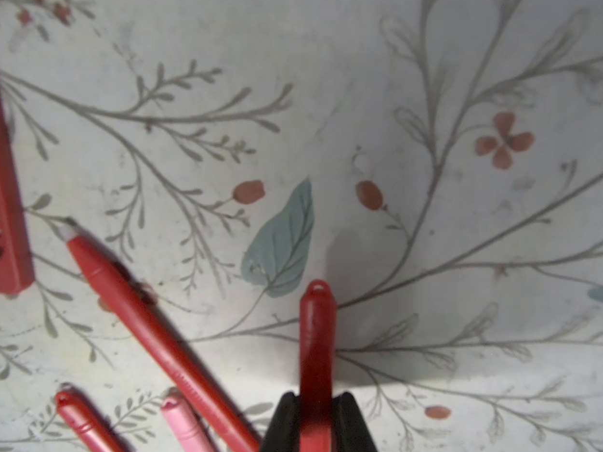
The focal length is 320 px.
I need to know: is point (405, 102) over 0.15 meters from the camera? Answer yes or no.
no
Are the camera and the red stylus near (317, 338) separated by more than 0.18 meters? Answer yes or no.
no
Taking 0.092 meters as the threshold, is point (536, 115) beyond it from the camera? Answer yes or no.
no
What's the length of the vector from point (261, 232) to the red stylus near (317, 338)?
0.030 meters
Find the distance between point (513, 238) and the camera.
0.080 meters
